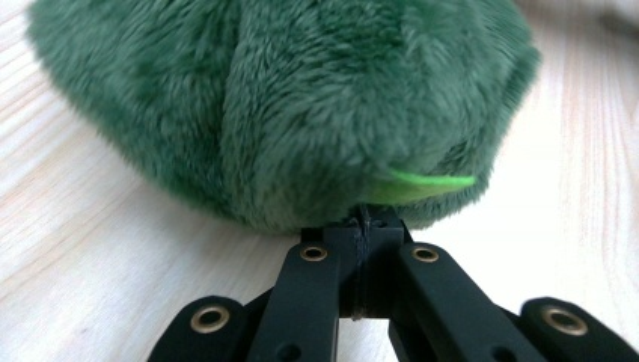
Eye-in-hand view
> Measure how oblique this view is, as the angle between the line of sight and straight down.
30°
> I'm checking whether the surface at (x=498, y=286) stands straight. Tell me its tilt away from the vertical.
90°
